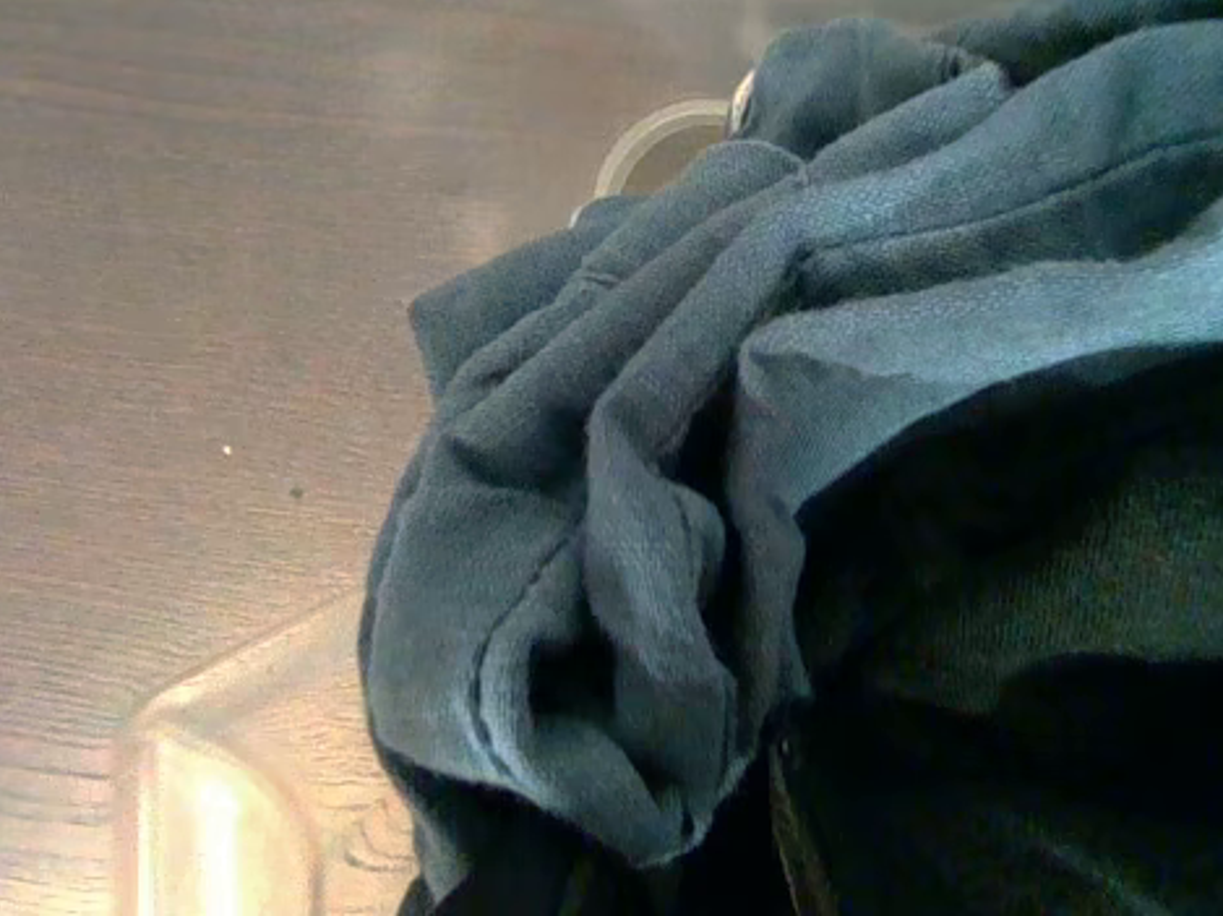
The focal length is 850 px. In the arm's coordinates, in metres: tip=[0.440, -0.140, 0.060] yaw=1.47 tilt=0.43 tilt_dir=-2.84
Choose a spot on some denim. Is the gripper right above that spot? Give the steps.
Denim: pixel (1109, 183)
Going straight down, the gripper lands at: (701, 748)
Gap right in the image ≈ 0.041 m
Gap up in the image ≈ 0.061 m
Image right, in the arm's axes = (cos(yaw), sin(yaw)) = (cos(1.47), sin(1.47)) = (0.101, 0.995)
Image up, in the arm's axes = (-sin(yaw), cos(yaw)) = (-0.995, 0.101)
Move = gap right × image right + gap up × image up = 0.041 × (0.101, 0.995) + 0.061 × (-0.995, 0.101) = (-0.057, 0.047) m
New position = tip + move = (0.440, -0.140) + (-0.057, 0.047) = (0.383, -0.093) m
Length of the move = √((-0.057)² + 0.047²) = 0.074 m
Lined up (within 0.02 m)? 0.074 ≥ 0.02, so no
